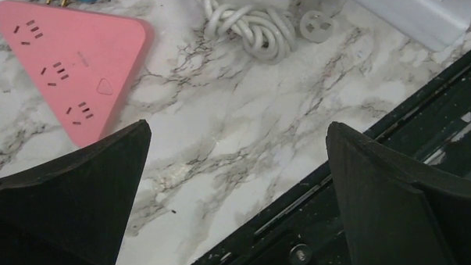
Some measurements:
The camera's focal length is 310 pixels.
sideways move to the long white power strip @ (431, 8)	Right: 127 mm.
the pink triangular socket block @ (82, 57) left-right relation to gripper	Left.
